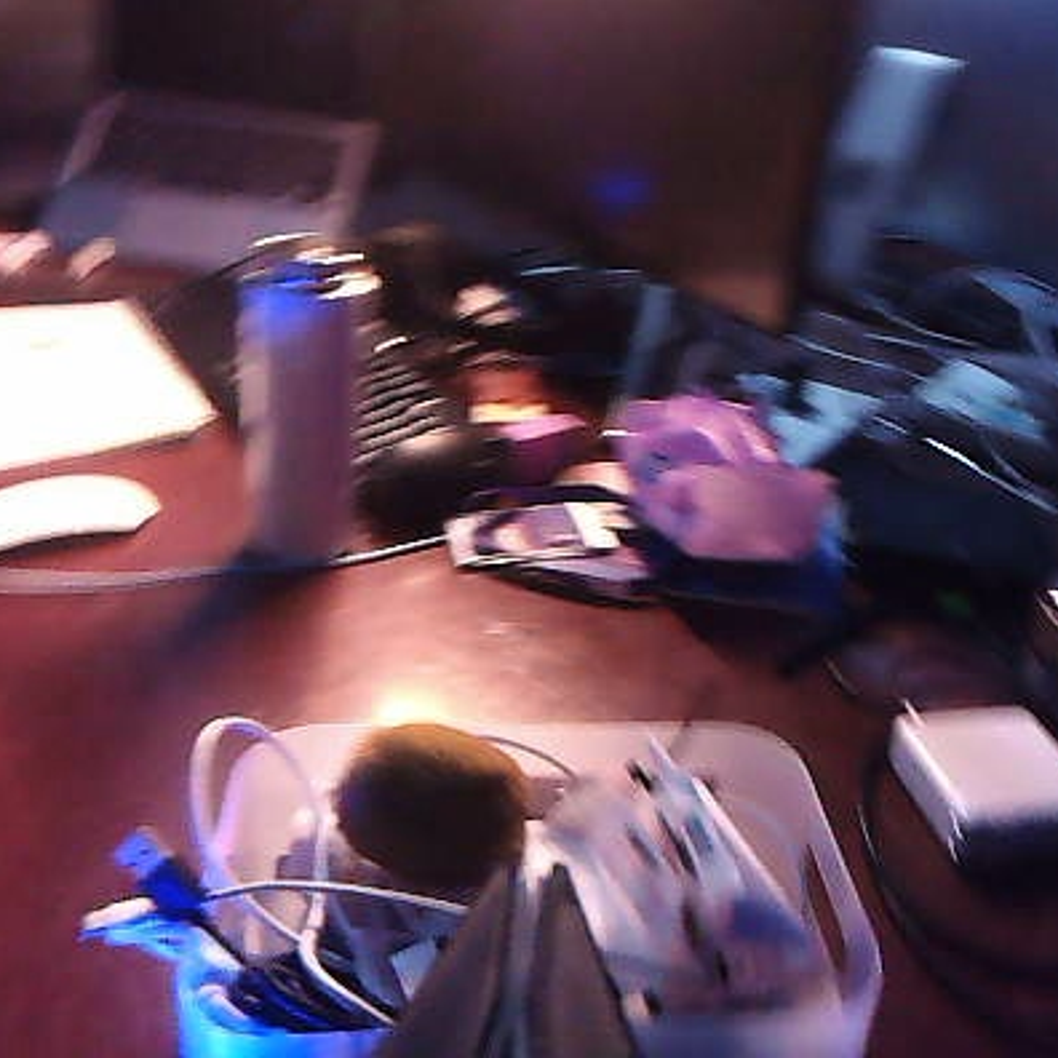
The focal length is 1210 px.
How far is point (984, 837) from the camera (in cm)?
56.7
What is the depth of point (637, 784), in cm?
43.2
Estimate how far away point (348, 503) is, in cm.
77.7
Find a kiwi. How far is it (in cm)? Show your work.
Pixel: (428, 797)
Opposite edges: (349, 762), (519, 847)
Apparent size = sqrt((519 - 349)^2 + (847 - 762)^2) = 190 px
Actual size ≈ 6.8 cm
Depth = focal length * actual size / apparent size = 1210 * 6.8 / 190 = 43.3 cm
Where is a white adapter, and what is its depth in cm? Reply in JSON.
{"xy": [1005, 797], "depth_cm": 58.0}
